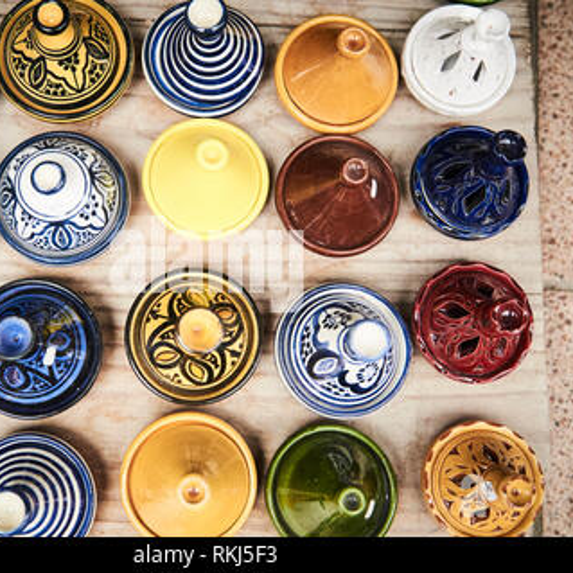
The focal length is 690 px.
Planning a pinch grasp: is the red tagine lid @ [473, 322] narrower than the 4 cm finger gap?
No.

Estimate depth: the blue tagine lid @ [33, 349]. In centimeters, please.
Approximately 52.6 cm.

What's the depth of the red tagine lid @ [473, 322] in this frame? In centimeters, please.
Approximately 54.7 cm.

